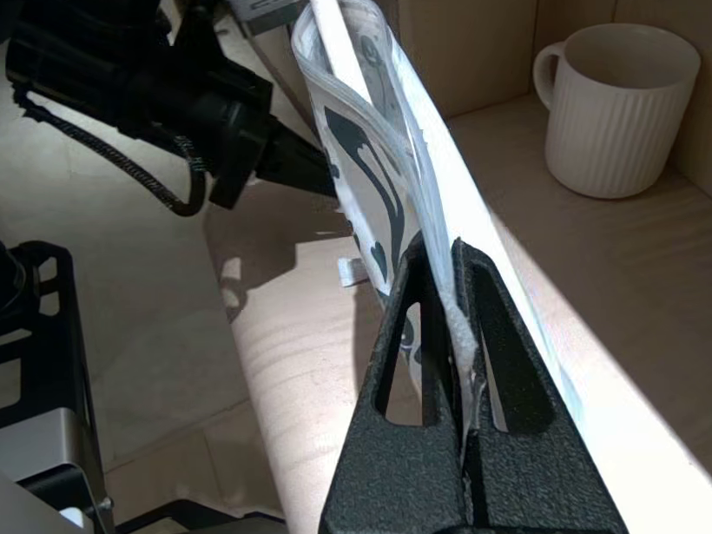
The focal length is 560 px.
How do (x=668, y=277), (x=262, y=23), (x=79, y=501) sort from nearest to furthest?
(x=262, y=23) → (x=668, y=277) → (x=79, y=501)

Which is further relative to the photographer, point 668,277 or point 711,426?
point 668,277

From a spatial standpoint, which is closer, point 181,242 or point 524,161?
point 524,161

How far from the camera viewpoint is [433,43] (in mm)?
451

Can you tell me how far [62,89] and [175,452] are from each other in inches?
39.57

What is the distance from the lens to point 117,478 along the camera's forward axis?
3.822ft

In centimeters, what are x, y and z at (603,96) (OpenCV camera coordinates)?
(16.0, -11.1, 35.5)

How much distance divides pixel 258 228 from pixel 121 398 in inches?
40.13

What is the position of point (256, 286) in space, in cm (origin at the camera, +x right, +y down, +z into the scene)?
(-7.1, 1.4, 40.6)

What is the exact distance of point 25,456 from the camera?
43.9cm

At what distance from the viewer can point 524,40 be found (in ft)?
1.572

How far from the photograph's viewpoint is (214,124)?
12.89 inches

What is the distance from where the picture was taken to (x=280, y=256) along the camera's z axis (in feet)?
1.385

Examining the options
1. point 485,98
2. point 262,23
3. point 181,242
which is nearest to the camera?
point 262,23

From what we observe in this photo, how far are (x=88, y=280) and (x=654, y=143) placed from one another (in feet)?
5.052

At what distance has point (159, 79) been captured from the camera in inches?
12.62

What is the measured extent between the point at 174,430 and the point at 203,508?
39.7cm

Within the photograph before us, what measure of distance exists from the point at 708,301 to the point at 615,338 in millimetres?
70

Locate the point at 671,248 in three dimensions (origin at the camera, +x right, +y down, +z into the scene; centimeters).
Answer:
(21.9, -1.3, 37.4)

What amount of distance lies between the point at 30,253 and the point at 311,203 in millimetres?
332

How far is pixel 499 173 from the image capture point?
449 millimetres

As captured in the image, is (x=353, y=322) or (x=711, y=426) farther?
(x=353, y=322)

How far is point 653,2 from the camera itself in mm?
394
